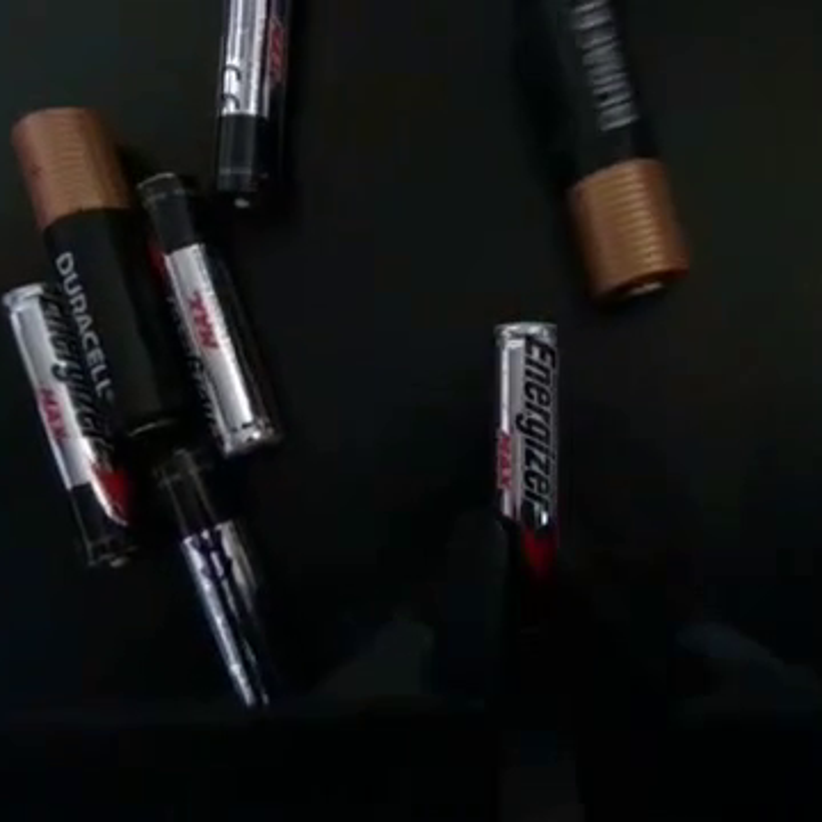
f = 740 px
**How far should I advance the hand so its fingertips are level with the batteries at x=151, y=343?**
9mm

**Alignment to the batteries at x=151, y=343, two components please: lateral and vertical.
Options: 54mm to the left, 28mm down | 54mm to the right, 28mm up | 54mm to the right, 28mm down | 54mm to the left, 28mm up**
54mm to the left, 28mm up

